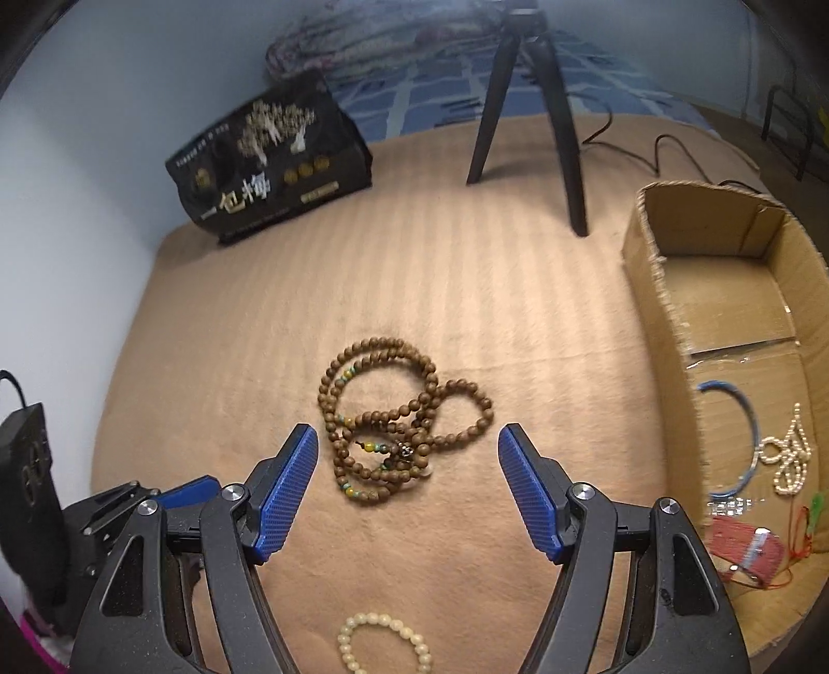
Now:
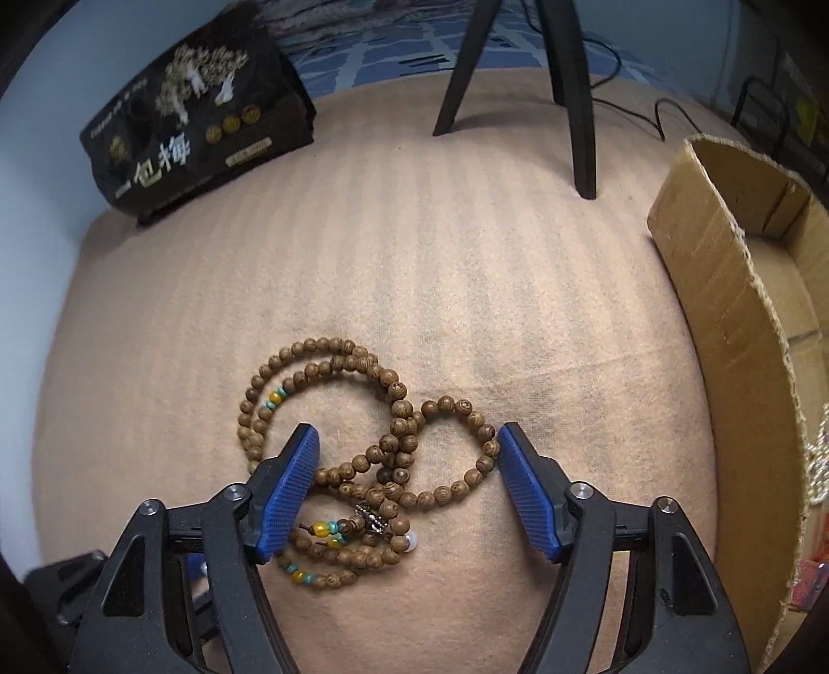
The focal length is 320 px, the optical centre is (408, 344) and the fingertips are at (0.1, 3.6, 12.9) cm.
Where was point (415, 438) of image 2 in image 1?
[439, 400]
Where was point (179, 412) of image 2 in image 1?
[268, 387]
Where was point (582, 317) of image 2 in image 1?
[558, 325]
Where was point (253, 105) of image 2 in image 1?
[323, 155]
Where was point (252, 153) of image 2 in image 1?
[322, 193]
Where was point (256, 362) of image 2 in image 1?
[334, 352]
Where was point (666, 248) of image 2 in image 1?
[631, 273]
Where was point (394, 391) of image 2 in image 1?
[427, 367]
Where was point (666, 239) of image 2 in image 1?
[630, 267]
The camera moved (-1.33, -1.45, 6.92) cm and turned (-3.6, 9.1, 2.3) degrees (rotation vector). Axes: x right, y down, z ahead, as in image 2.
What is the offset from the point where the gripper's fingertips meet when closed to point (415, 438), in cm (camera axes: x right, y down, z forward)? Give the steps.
Match in image 1: (439, 400)
Lens distortion: small
Corrected for the turn = (439, 400) rotated by (3.6, -9.1, -2.3) degrees = (390, 379)
Shift in y = 379 - 438 = -59 px
Pixels from centre = 379 - 344 = 35 px
Depth = (focal length × move down - pixels from centre × move ahead) / shift = (320 × (-1.45) - 35 × 6.92) / (-59) = (-464 - 242.2) / (-59) = -706.2 / (-59) = 12.0 cm
Right of the camera = (x - centre x) × depth / focal length = (415 - 408) × 12.0 / 320 = 0.3 cm
Down from the camera = (y - centre y) × depth / focal length = (438 - 344) × 12.0 / 320 = 3.5 cm
From the fingertips = (right, down, depth) - fingertips = (0.3, 3.5, 12.0) - (0.1, 3.6, 12.9) = (0.2, -0.1, -0.9) cm
Between the fingers? yes
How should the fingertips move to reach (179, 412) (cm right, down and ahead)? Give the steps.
Match in image 1: (268, 387)
Lens distortion: too large to triangulate
Depth by eye ≈ 14.5 cm
Right of the camera ≈ -13.1 cm
Down from the camera ≈ 3.9 cm
From the fingertips = (right, down, depth) - fingertips = (-13.1, 3.9, 14.5) - (0.1, 3.6, 12.9) = (-13.2, 0.3, 1.6) cm
Between the fingers? no
